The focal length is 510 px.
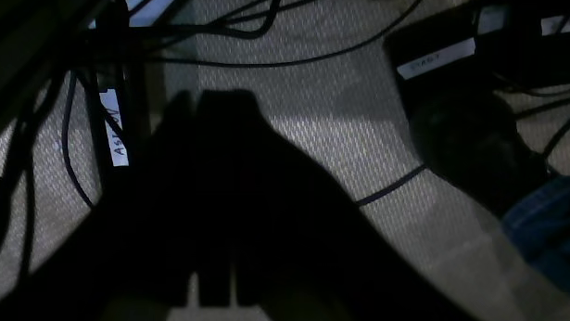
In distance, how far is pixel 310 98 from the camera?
0.656 m

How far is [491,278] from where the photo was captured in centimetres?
80.6

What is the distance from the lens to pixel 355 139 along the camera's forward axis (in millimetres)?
690

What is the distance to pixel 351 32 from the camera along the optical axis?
618mm
